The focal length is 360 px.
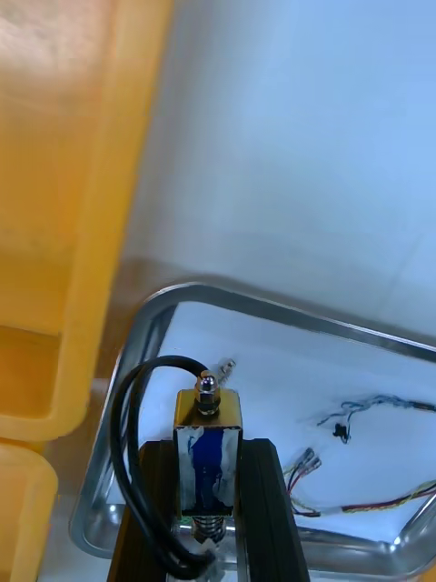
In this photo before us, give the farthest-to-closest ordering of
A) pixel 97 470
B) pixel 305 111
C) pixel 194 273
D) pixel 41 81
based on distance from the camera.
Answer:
pixel 97 470 > pixel 194 273 > pixel 305 111 > pixel 41 81

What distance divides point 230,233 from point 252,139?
54 millimetres

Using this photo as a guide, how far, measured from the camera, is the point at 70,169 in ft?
0.625

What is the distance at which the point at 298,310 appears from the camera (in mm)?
231

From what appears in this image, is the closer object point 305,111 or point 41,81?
point 41,81

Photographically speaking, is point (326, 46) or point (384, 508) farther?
point (384, 508)

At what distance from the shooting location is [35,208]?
0.645ft

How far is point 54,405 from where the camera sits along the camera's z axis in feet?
0.574

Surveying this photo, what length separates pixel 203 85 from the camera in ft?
0.604

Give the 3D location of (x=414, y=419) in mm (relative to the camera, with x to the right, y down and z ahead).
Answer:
(174, 116, 300)

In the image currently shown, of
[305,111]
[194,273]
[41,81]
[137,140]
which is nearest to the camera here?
[137,140]

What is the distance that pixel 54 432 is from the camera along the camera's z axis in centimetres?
18.1

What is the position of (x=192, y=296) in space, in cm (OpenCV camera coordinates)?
(-1.0, 0.8, 20.2)

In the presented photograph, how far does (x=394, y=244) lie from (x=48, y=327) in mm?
231

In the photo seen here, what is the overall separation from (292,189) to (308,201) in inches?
0.51

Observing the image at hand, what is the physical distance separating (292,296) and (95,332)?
5.23 inches

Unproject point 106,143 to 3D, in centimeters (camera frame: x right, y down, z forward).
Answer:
(-3.8, -5.2, 13.3)

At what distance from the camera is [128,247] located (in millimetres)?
214

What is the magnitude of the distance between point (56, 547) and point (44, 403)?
9.07 inches

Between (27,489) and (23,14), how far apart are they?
9.48 inches

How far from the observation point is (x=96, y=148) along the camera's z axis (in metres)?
0.133

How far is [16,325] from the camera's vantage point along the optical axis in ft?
0.732
